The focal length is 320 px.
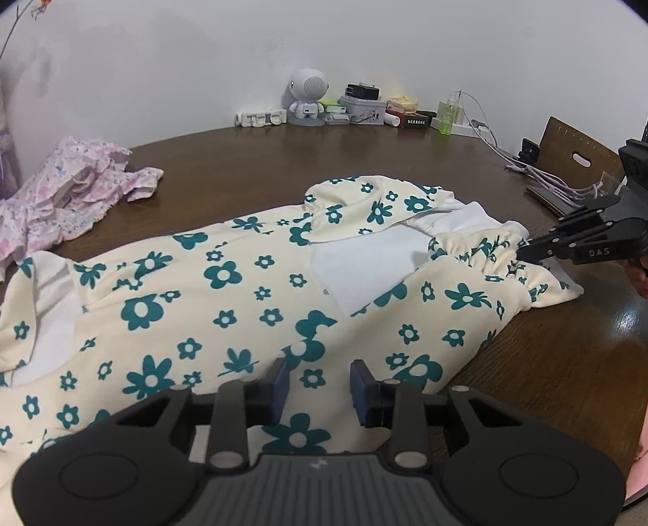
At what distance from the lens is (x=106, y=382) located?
142 millimetres

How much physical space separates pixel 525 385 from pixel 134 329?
269mm

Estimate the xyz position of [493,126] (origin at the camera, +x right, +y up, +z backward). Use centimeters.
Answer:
(72.2, 60.8, -112.3)

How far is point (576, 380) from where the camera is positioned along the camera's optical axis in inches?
6.99

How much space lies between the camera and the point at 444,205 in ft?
1.126

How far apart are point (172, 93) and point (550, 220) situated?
0.736 m

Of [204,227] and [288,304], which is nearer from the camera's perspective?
[288,304]

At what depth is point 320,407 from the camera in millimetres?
146

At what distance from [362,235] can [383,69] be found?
691 millimetres

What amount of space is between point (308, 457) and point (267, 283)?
0.574 ft

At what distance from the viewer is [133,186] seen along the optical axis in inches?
12.40

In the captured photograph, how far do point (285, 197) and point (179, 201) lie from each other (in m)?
0.124

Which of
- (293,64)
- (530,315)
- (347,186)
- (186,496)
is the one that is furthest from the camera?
(293,64)

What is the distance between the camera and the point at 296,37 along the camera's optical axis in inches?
22.82

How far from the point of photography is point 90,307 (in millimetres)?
185

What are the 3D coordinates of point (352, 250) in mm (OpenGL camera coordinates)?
(24, 11, -271)

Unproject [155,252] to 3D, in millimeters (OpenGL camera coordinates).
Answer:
(-135, 11, -227)

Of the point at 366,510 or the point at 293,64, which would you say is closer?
the point at 366,510

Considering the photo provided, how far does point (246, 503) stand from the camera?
0.138 feet

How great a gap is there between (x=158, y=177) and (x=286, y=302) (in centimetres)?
29.5

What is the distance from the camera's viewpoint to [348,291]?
22.8cm

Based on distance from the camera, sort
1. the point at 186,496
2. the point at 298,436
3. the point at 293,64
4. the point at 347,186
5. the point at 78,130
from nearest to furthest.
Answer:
the point at 186,496, the point at 298,436, the point at 347,186, the point at 78,130, the point at 293,64

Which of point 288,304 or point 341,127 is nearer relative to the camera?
point 288,304
